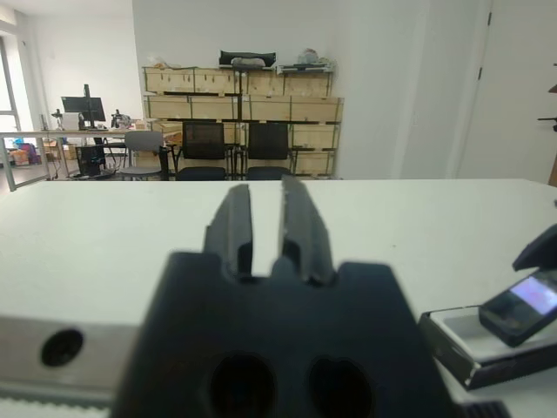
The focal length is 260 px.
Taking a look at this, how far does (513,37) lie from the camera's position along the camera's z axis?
194.7 centimetres

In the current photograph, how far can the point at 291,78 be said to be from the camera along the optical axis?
269.4 centimetres

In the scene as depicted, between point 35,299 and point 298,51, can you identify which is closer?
point 35,299

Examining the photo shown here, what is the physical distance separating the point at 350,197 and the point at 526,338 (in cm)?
40.9

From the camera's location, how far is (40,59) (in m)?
3.309

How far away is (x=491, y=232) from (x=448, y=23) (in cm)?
284.2

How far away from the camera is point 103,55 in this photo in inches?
129.58

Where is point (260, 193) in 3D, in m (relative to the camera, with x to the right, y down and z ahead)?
(-0.006, -0.037, 0.571)

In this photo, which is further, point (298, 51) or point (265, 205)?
point (298, 51)

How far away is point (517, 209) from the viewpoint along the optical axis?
0.489m

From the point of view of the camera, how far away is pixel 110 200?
50.5 centimetres

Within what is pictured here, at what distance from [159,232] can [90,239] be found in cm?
8.7

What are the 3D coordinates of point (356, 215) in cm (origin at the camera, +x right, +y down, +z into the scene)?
(16.2, 0.9, 44.6)

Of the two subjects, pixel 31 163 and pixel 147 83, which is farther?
pixel 31 163

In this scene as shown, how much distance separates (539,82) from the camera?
5.830 ft

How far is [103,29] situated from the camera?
10.517ft

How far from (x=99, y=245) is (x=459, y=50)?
3.173m

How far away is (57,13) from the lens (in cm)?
313.5

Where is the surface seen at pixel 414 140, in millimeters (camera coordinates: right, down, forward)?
(1520, -700, 2578)

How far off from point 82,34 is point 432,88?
4.140 meters

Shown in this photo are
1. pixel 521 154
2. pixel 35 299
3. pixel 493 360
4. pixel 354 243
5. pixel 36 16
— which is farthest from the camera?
pixel 36 16

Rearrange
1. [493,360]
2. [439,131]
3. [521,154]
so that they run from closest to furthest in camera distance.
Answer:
[493,360]
[521,154]
[439,131]

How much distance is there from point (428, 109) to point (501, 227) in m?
2.602
